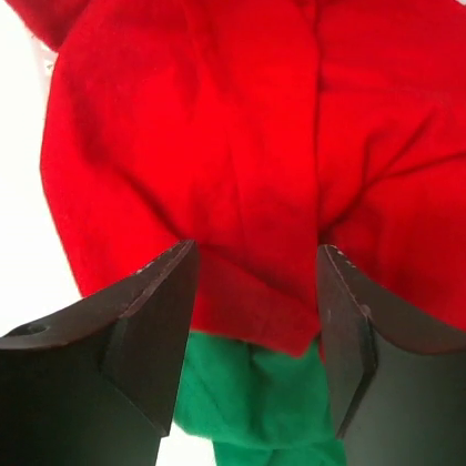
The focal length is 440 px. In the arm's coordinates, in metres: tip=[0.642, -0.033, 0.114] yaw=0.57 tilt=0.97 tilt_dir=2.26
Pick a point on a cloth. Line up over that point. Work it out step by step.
Cloth: pixel (256, 399)
Where the gripper would land: (256, 254)
Error right in the picture ~ -0.008 m
Error up in the picture ~ -0.064 m
Picture right, in the arm's axes = (cos(yaw), sin(yaw)) = (cos(0.57), sin(0.57)) = (0.842, 0.540)
Picture up, in the arm's axes = (-sin(yaw), cos(yaw)) = (-0.540, 0.842)
Move = error right * picture right + error up * picture up = -0.008 * (0.842, 0.540) + (-0.064) * (-0.540, 0.842) = (0.028, -0.058) m
New position = tip + move = (0.642, -0.033) + (0.028, -0.058) = (0.670, -0.091) m
Length of the move = sqrt(0.028**2 + (-0.058)**2) = 0.064 m
Already lined up (within 0.02 m)? 0.064 >= 0.02, so no
